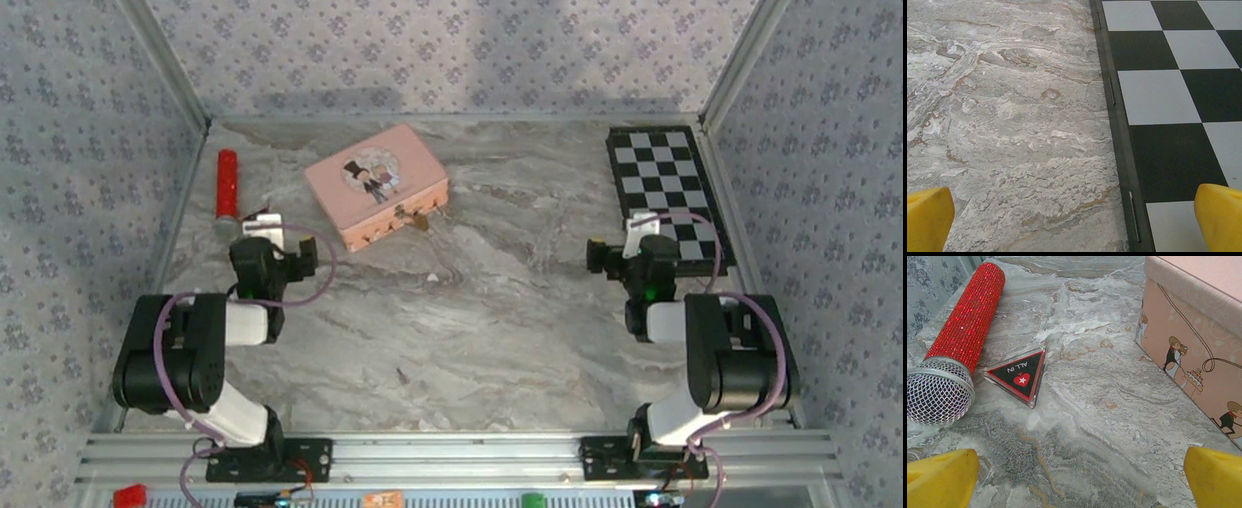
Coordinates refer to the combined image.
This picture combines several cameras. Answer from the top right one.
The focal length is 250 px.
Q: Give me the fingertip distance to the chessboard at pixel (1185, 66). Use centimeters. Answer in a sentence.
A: The Euclidean distance from the gripper fingertips to the chessboard at pixel (1185, 66) is 11.3 cm.
